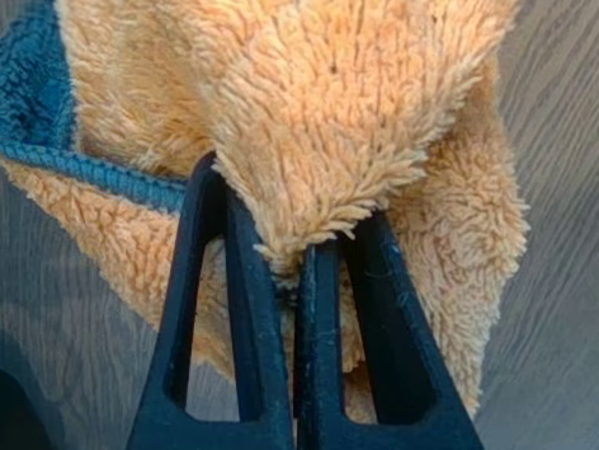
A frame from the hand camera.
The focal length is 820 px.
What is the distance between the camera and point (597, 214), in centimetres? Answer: Around 47.2 centimetres.
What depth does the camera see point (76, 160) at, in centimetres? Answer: Around 13.6 centimetres.
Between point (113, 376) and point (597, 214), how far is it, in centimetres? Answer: Around 30.8 centimetres.
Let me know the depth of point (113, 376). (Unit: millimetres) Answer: Around 530 millimetres.
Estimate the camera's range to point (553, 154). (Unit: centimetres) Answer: Around 44.3 centimetres.
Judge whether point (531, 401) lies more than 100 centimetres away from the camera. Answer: No.
